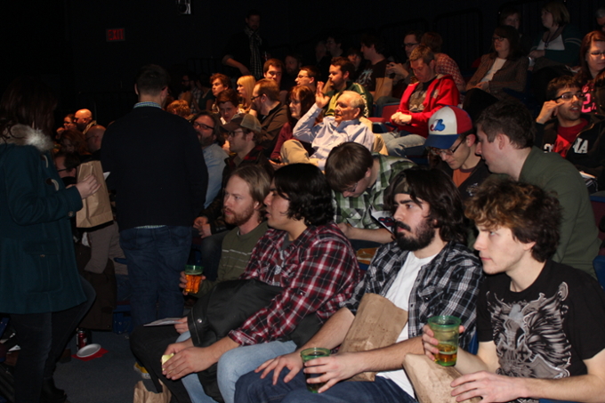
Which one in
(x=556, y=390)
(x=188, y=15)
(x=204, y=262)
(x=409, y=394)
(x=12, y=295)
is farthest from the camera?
(x=188, y=15)

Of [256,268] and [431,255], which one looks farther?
[256,268]

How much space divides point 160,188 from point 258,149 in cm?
158

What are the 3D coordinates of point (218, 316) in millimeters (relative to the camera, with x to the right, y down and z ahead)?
(-373, 509, 2510)

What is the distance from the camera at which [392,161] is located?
3562mm

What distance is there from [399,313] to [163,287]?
1.95 m

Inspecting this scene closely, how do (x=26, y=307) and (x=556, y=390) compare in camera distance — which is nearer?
(x=556, y=390)

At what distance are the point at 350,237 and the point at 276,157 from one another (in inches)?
88.7

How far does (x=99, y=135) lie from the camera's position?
19.9 ft

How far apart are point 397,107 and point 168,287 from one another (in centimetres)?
349

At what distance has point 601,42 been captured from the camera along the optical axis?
4520 mm

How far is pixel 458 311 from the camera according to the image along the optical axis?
204 cm

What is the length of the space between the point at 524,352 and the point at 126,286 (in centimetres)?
328

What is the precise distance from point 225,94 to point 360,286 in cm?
408

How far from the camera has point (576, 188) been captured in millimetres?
2398

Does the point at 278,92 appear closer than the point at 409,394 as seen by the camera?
No

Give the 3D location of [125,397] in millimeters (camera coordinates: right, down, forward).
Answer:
(-1096, 1215, 3512)

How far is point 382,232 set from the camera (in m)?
3.33

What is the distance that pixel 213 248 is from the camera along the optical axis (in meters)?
3.84

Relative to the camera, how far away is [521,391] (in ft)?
5.41

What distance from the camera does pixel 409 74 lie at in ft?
21.7

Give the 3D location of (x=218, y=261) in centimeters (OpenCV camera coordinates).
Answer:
(-57, 41, 385)

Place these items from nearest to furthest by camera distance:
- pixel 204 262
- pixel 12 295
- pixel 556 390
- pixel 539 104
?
pixel 556 390
pixel 12 295
pixel 204 262
pixel 539 104
